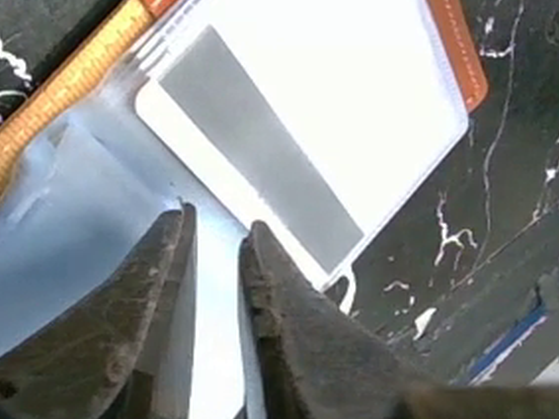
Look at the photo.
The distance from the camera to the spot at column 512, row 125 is 25.8 cm.
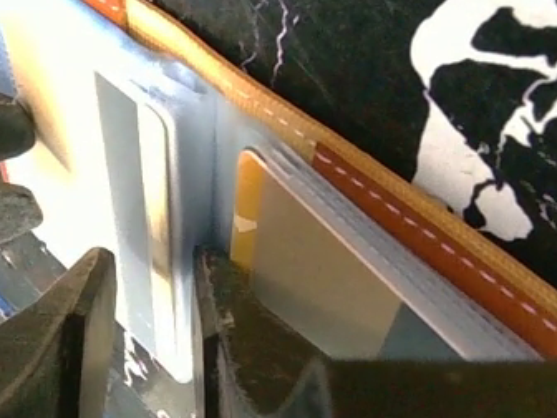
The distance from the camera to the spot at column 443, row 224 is 9.9 cm.
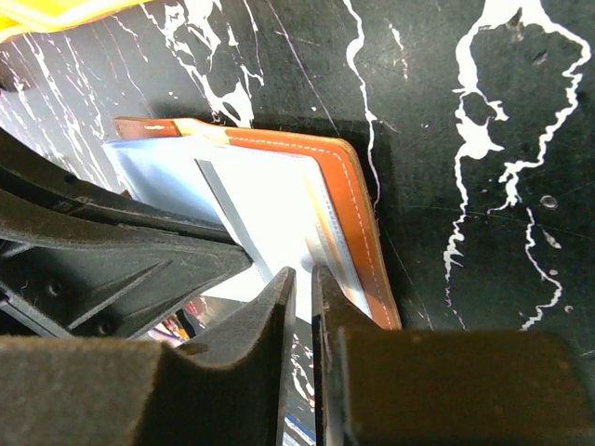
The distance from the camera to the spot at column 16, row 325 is 16.5 cm.
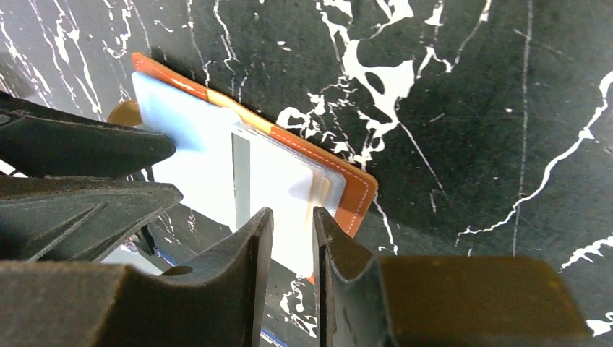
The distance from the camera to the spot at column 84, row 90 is 25.7 cm.
